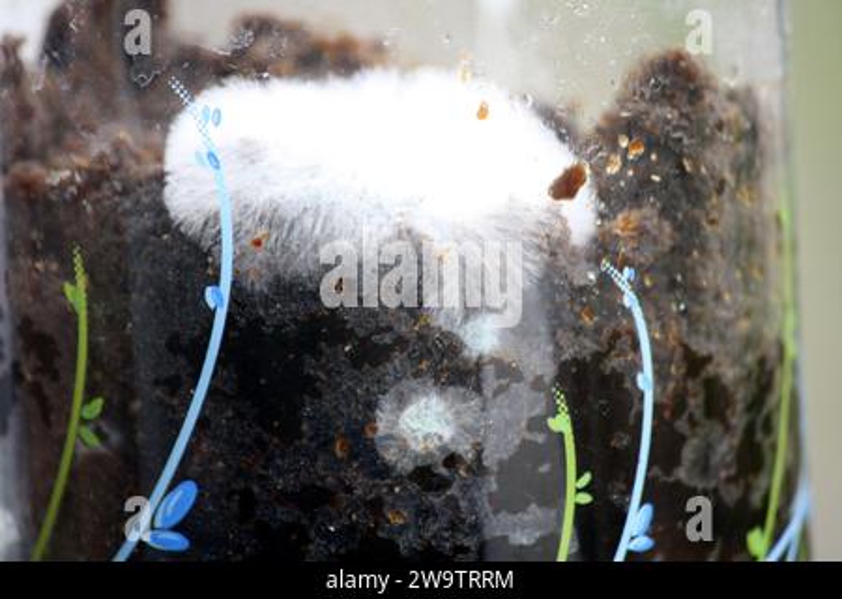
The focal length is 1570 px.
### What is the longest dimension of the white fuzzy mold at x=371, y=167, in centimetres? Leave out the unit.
3.5

